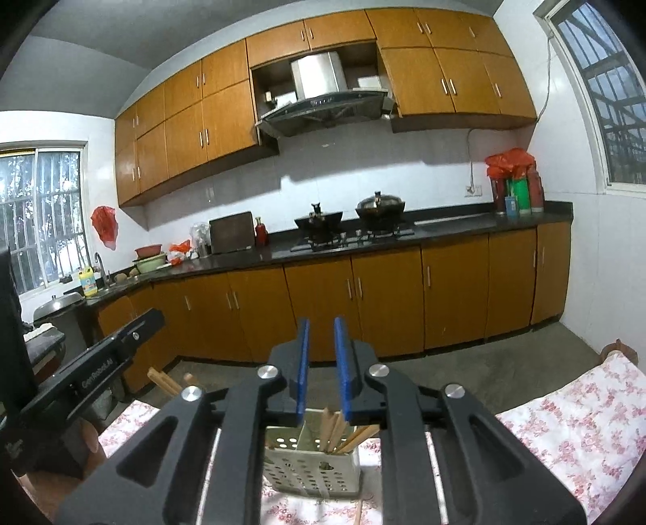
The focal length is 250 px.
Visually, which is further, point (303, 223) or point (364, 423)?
point (303, 223)

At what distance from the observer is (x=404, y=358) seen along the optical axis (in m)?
1.45

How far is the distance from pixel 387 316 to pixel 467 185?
1194mm

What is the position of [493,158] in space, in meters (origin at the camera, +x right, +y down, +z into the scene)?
(1.322, -0.804, 1.446)

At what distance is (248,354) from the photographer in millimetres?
1606

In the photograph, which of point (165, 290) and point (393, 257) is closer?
point (393, 257)

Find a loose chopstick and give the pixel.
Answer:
[358, 510]

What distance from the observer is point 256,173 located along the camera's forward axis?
1872mm

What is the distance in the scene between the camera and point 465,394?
0.207ft

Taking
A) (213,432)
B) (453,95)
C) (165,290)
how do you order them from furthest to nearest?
(165,290) → (453,95) → (213,432)

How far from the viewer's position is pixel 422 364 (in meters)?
1.34

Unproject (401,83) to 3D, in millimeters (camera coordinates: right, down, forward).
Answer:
(509, -1136, 1203)

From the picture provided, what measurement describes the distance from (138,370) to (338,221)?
1.81m

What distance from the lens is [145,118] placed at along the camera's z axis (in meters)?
1.52

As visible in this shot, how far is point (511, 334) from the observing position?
4.203ft

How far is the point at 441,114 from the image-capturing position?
48.90 inches

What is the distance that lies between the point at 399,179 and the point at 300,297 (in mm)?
1104

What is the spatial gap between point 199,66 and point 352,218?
5.920 ft
